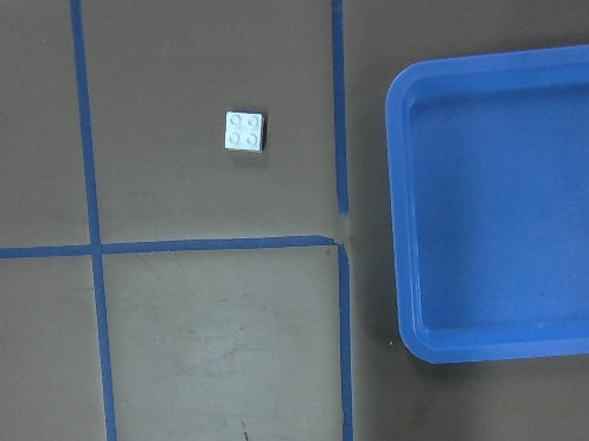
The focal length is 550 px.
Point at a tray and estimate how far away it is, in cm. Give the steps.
Position in the image: (530, 157)
Edges: (526, 51), (545, 354)
Apparent size = √((545 - 526)² + (354 - 51)²) = 304 px
Actual size ≈ 26.3 cm
Distance = focal length · actual size / apparent size = 550 · 26.3 / 304 = 47.6 cm
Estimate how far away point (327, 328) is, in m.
0.537
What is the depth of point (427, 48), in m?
0.495
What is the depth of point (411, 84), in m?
0.469
